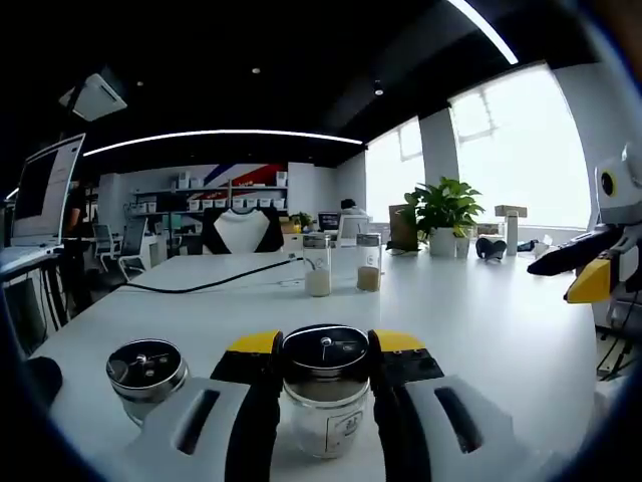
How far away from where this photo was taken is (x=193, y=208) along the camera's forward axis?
4.212 m

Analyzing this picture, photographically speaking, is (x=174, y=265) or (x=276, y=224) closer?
(x=174, y=265)

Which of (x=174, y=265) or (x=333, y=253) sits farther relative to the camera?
(x=333, y=253)

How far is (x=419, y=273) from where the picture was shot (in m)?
0.560

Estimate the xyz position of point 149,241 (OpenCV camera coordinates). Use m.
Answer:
(-2.786, 0.045, 2.431)

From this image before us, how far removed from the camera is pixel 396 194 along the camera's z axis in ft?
11.425

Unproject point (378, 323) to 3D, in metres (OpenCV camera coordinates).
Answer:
(0.073, 0.123, 0.282)

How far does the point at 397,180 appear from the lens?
3421 mm

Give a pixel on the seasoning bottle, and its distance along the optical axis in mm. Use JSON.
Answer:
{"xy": [324, 406], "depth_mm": 72}

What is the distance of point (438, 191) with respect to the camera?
0.838 m

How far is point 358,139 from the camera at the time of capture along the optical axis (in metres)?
4.078

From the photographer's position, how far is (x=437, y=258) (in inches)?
31.38

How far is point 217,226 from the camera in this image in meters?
1.032

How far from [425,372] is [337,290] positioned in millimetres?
381

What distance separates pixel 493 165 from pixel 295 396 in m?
2.717

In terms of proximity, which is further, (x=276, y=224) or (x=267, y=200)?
(x=267, y=200)

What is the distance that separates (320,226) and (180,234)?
3245mm

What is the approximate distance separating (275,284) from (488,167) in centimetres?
259.2
